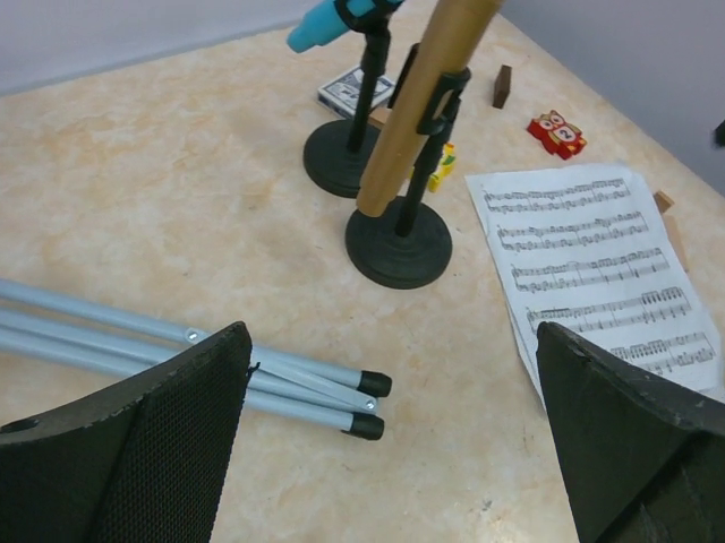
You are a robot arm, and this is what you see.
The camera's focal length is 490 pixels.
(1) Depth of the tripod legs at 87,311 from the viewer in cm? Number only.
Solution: 36.6
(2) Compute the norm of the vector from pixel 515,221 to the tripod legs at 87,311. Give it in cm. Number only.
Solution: 43.1
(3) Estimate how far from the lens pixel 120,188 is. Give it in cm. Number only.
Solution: 51.1
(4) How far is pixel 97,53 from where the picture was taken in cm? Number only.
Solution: 61.1
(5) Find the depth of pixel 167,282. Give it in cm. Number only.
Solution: 46.1
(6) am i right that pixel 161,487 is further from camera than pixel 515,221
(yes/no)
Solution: no
